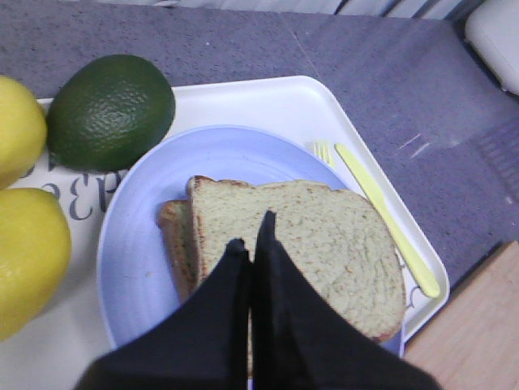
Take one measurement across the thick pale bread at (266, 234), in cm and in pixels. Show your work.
True size: about 15.2 cm
Endpoints: (190, 210), (402, 278)
Size in the image = sqrt((402 - 190)^2 + (278 - 210)^2) = 223 px
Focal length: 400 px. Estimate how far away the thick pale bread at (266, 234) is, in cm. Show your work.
Distance from the camera = focal length * true size / size in the image = 400 * 15.2 / 223 = 27.3 cm
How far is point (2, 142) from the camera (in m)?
0.199
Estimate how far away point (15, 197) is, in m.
0.194
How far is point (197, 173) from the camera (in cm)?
31.1
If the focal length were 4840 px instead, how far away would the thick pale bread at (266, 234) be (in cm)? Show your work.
Distance from the camera = focal length * true size / size in the image = 4840 * 15.2 / 223 = 329.9 cm
